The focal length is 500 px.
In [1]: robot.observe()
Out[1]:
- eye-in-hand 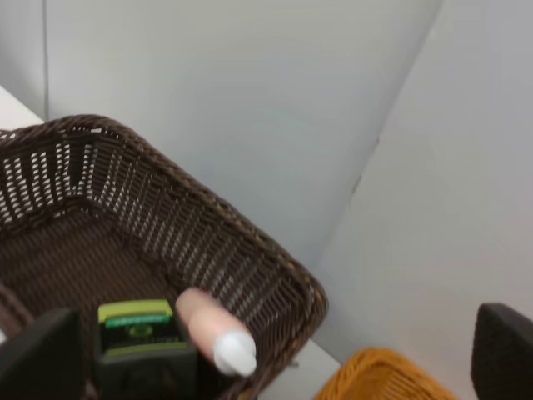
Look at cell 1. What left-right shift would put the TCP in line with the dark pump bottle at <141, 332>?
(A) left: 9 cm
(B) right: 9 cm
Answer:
A
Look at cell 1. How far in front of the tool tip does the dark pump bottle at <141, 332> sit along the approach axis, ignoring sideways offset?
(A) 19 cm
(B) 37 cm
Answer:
A
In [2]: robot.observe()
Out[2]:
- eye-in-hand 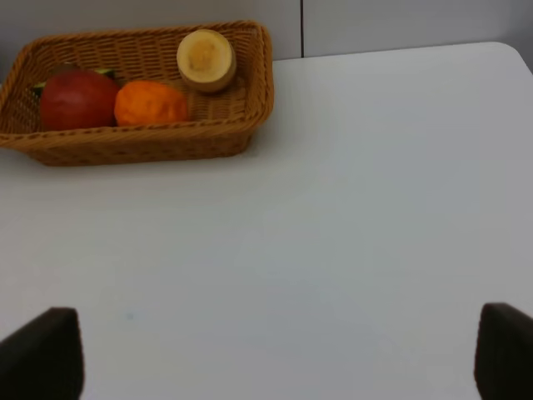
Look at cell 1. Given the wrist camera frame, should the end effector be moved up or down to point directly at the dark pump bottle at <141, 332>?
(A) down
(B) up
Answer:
A
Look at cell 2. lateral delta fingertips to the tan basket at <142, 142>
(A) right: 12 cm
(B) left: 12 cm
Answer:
B
